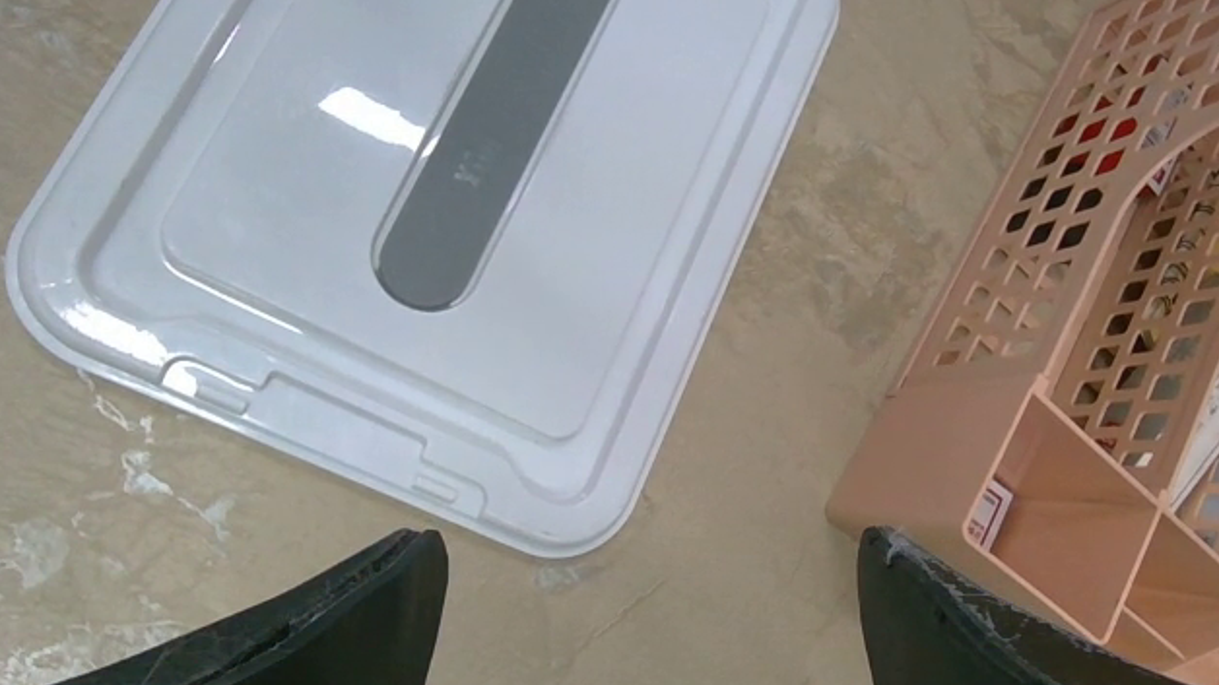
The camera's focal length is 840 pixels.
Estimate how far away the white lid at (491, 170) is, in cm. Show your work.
True size ~ 21.5 cm
Opposite edges: (144, 27), (730, 269)
Apparent size = sqrt((730 - 144)**2 + (269 - 27)**2) = 634 px
Distance from the camera = focal length * true size / apparent size = 840 * 21.5 / 634 = 28.5 cm
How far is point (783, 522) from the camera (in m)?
0.360
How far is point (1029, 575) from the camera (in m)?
0.364
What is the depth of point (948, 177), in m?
0.406
